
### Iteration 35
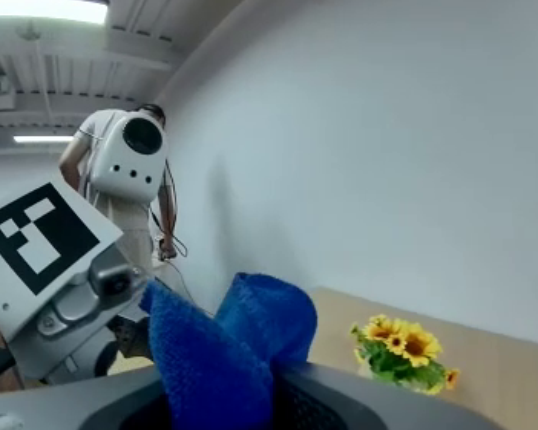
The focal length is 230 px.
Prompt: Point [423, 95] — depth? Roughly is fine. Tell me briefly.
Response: Around 29 inches.

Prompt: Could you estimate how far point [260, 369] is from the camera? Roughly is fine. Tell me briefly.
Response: Its depth is about 3 inches.


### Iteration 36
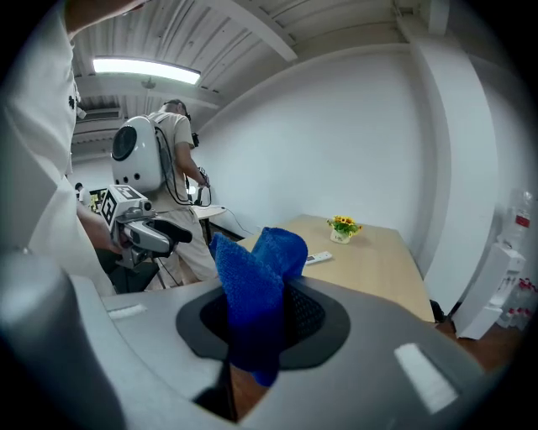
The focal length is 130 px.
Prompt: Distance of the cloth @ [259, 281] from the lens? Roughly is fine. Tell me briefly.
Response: It's about 3 inches away.

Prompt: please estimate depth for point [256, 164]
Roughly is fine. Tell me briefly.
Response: It's 69 inches away.

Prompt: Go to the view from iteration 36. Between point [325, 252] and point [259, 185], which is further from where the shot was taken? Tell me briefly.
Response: It's point [259, 185].

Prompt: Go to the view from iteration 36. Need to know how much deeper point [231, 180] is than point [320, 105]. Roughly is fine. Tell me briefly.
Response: Point [231, 180] is 47 inches farther back.

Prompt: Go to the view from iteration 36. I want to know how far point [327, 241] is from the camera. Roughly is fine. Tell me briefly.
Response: The camera is 29 inches from point [327, 241].

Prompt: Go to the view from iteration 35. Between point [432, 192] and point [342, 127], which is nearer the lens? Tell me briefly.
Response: Should be point [432, 192].

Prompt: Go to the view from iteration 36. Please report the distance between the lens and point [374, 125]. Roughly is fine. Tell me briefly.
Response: About 31 inches.

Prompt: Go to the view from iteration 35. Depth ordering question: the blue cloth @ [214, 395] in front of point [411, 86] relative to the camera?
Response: Yes

